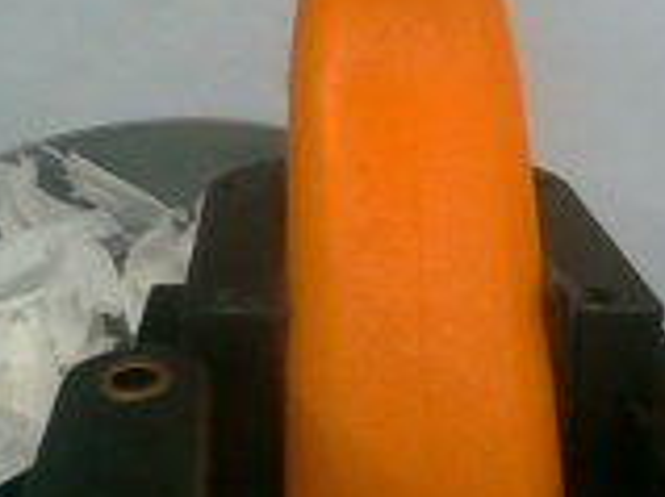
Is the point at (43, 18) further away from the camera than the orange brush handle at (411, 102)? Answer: Yes
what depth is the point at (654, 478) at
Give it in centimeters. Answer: 7.6 centimeters
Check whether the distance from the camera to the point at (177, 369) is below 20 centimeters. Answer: Yes
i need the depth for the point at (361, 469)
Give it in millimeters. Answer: 74 millimeters
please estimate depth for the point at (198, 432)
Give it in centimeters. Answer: 6.7 centimeters
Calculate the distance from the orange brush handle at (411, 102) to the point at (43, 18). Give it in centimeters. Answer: 27.5 centimeters
